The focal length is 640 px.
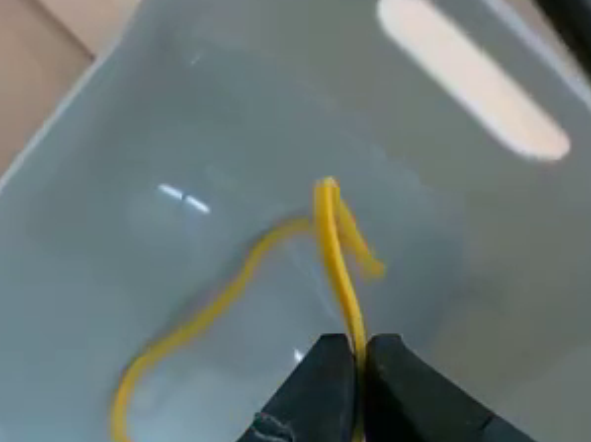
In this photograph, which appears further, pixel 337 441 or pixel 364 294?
pixel 364 294

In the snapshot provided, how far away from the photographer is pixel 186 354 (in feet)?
0.62

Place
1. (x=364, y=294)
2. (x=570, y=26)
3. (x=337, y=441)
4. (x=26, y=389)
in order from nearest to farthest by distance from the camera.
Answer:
(x=337, y=441), (x=26, y=389), (x=364, y=294), (x=570, y=26)

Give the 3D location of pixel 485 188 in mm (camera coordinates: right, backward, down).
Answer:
(54, -183, -9)

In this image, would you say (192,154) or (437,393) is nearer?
(437,393)

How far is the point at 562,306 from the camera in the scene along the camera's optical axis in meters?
0.17

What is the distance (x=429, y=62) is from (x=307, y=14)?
0.108 ft

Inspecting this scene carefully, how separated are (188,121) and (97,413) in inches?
3.43

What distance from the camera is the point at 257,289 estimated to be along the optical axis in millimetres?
196

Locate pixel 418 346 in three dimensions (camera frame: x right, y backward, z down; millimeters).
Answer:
(40, -207, 41)

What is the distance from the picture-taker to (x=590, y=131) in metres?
0.15

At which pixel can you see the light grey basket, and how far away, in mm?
[546, 281], 177 mm

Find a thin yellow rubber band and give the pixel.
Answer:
(242, 281)

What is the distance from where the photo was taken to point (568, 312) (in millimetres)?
168

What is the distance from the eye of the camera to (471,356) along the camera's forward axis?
0.622 ft

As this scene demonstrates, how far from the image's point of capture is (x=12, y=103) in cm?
17.8

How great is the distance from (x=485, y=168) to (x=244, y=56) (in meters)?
0.08

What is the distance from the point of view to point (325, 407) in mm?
76

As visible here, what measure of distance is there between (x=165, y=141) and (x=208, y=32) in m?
0.03
